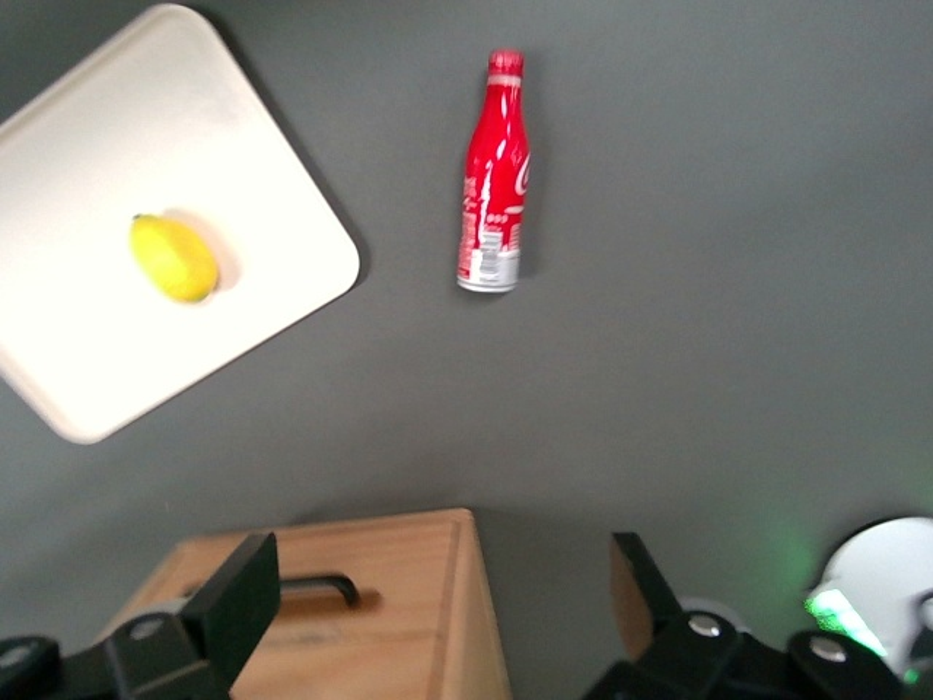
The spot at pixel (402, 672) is 198mm above the table.
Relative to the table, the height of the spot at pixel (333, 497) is 0mm.
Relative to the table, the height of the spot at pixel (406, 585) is 110mm.
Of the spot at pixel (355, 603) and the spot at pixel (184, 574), the spot at pixel (184, 574) is lower.
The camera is 505mm above the table.
